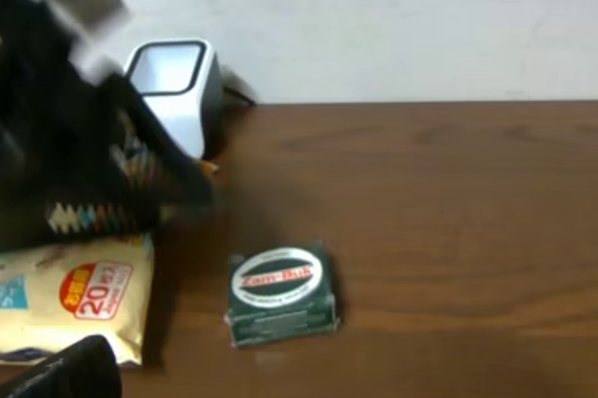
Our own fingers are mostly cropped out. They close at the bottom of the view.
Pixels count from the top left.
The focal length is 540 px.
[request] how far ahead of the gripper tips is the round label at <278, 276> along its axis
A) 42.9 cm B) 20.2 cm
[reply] B
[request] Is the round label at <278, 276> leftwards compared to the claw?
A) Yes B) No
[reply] A
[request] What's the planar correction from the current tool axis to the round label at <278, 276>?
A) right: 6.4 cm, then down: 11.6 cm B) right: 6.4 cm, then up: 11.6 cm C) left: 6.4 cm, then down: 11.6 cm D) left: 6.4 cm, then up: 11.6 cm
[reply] C
